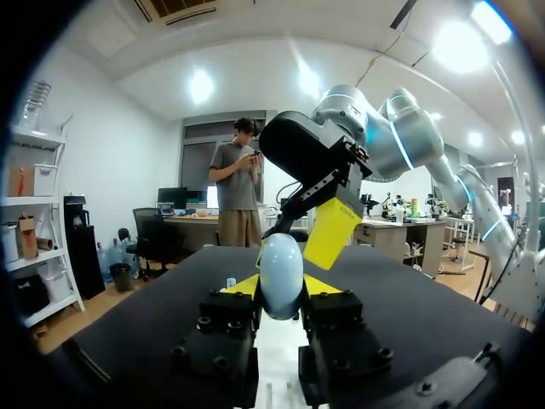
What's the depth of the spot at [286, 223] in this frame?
The depth is 8.5 in.

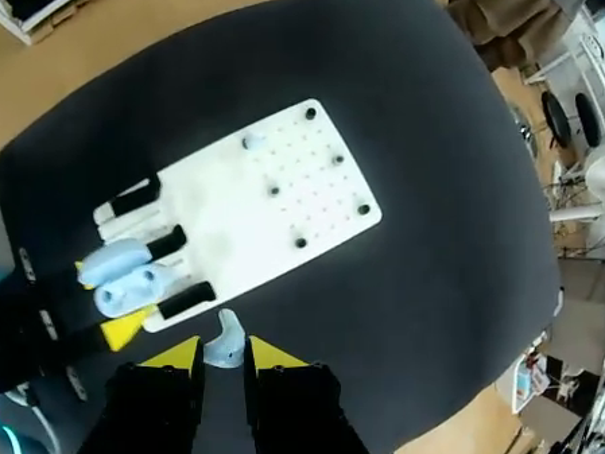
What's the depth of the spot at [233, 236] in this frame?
The depth is 11.5 in.

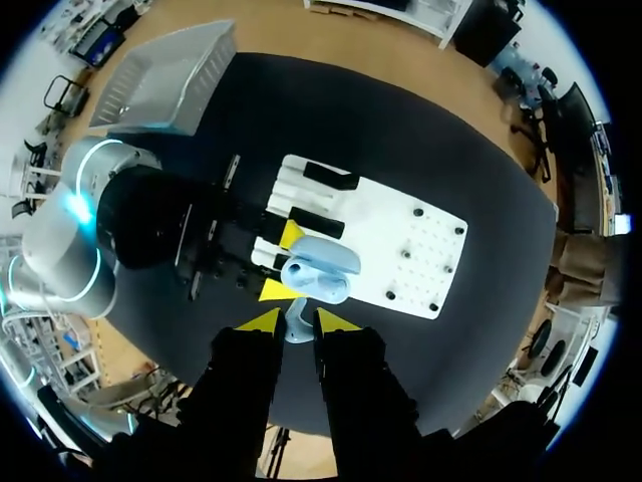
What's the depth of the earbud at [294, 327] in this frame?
The depth is 3.9 in.

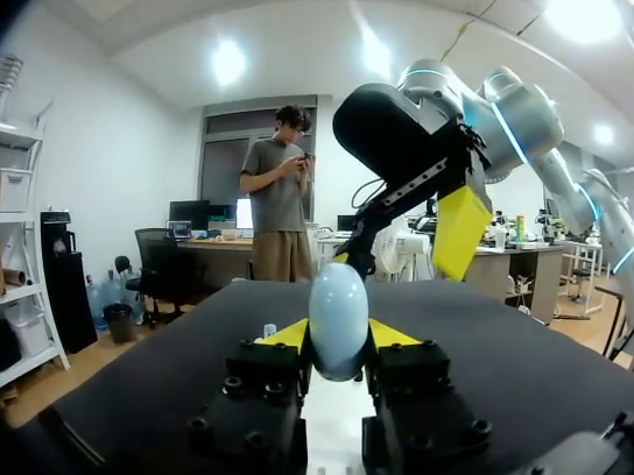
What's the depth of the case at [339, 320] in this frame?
The depth is 3.8 in.

